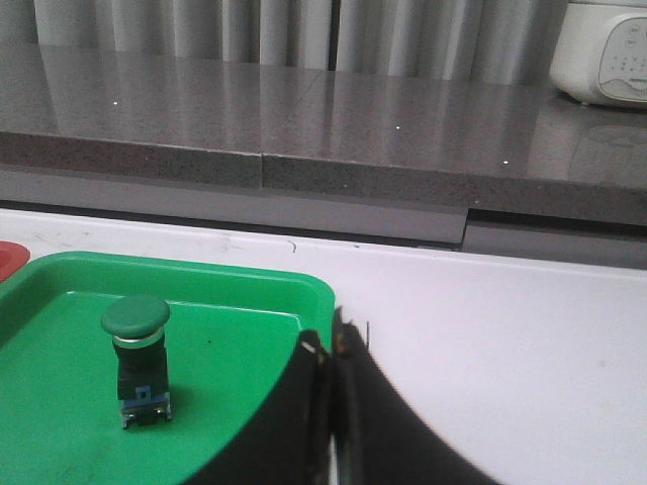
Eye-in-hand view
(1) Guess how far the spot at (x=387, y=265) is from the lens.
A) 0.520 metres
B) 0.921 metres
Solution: A) 0.520 metres
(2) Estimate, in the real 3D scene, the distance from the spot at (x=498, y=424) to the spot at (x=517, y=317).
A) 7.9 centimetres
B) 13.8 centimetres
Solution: B) 13.8 centimetres
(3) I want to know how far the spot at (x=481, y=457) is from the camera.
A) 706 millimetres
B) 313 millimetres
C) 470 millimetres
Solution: B) 313 millimetres
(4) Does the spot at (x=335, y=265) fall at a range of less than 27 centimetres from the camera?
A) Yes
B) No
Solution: B) No
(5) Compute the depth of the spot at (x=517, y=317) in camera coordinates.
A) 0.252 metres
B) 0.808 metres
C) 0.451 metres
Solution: C) 0.451 metres
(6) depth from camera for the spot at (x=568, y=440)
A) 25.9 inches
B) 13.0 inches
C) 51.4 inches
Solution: B) 13.0 inches
